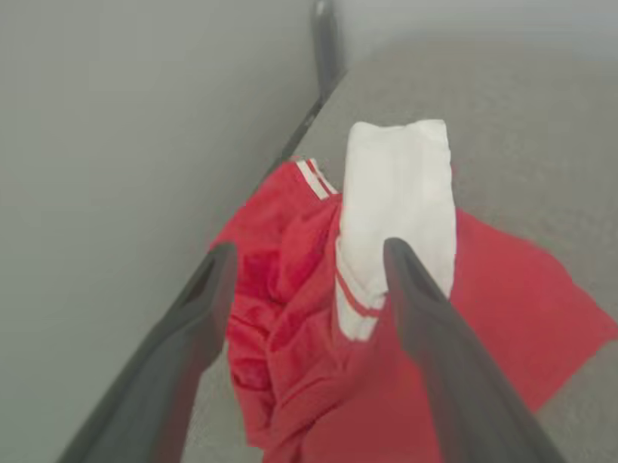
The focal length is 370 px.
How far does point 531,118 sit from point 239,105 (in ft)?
1.112

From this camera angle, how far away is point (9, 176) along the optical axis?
27.8cm

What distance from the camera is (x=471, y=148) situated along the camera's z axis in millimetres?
258

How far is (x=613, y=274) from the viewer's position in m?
0.207

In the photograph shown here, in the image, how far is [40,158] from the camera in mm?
291

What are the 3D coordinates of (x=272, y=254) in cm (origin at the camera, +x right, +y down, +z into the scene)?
(-1.9, 1.2, 19.2)

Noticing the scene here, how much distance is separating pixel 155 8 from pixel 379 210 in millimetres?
282

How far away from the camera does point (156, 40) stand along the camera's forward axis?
0.331m

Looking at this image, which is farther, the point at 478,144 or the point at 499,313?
the point at 478,144

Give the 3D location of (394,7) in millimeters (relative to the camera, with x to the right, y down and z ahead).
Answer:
(120, -320, 506)

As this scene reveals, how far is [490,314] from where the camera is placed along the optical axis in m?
0.164

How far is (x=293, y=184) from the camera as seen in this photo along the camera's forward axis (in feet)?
0.747

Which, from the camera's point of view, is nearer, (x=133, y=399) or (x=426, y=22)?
(x=133, y=399)

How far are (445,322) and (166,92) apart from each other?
373 millimetres

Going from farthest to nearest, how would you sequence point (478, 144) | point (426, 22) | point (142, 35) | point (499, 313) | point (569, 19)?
point (426, 22) > point (569, 19) > point (142, 35) > point (478, 144) > point (499, 313)

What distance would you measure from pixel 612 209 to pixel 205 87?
390mm

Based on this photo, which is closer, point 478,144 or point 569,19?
point 478,144

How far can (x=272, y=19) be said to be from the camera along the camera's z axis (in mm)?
452

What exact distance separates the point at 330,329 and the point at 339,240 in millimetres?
41

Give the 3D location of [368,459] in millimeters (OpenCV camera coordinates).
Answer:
(22, 87, 138)

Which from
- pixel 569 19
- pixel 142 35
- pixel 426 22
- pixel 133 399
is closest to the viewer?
pixel 133 399

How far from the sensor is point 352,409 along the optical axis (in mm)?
138

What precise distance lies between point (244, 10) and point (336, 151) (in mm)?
242
